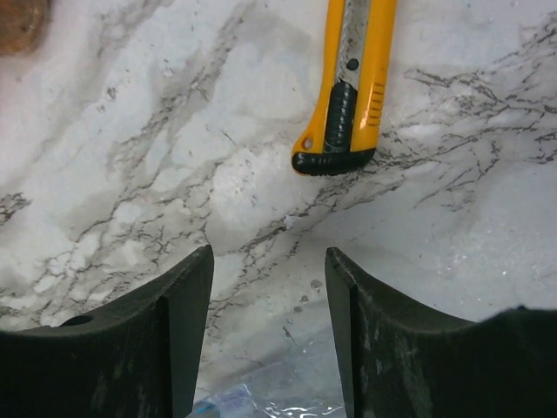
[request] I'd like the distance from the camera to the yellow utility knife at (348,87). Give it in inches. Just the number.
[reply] 5.9
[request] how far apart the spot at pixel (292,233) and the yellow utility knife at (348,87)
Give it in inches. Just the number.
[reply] 3.2
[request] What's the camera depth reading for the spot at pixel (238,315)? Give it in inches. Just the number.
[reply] 8.1
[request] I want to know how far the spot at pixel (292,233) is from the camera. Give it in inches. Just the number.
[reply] 7.4
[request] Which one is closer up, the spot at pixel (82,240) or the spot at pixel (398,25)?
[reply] spot at pixel (398,25)
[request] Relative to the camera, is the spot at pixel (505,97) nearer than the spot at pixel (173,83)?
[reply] Yes
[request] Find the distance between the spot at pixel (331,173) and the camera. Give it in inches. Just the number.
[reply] 6.5
